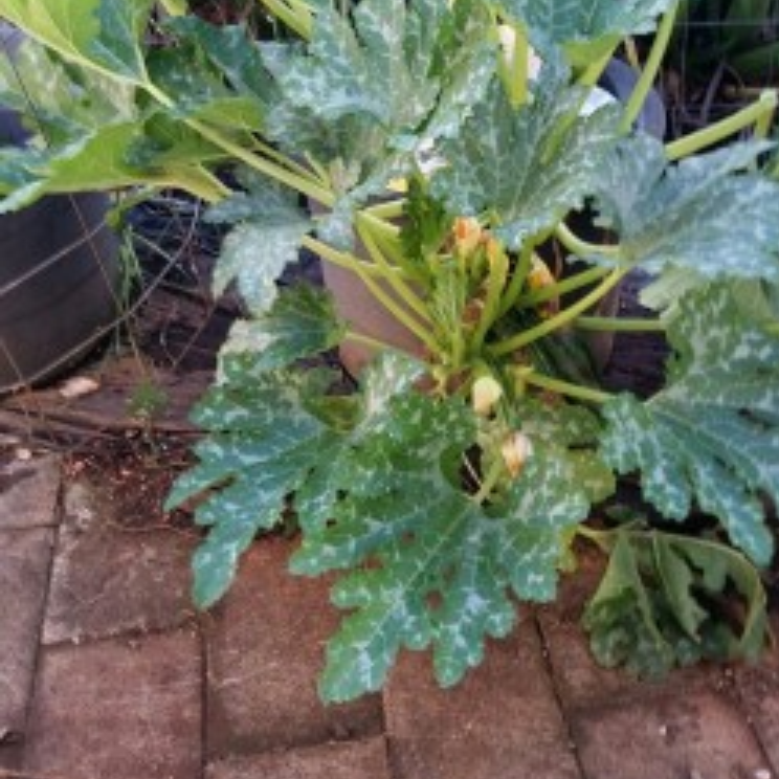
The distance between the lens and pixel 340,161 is 119.4 cm.
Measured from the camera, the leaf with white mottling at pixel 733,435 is 116.8 cm away.
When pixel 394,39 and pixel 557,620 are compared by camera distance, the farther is pixel 557,620.
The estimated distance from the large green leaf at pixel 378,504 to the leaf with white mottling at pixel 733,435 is 21.5 cm.
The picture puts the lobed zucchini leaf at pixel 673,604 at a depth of 130.8 cm.
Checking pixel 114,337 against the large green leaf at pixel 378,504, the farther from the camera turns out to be pixel 114,337.
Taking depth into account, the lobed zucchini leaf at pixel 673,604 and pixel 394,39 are 43.1 cm apart.
